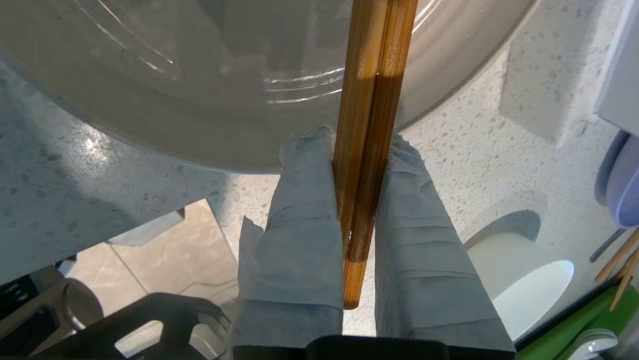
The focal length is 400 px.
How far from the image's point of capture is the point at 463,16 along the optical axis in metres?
0.16

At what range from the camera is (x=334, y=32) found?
15.6 cm

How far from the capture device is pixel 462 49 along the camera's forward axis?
0.16 meters

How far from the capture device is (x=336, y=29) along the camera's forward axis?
0.512ft

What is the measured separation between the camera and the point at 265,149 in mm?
152

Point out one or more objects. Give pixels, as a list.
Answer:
- white cup [530, 279]
- green tray [574, 329]
- cream-white plate [192, 52]
- speckled counter [5, 147]
- brown chopsticks [377, 66]
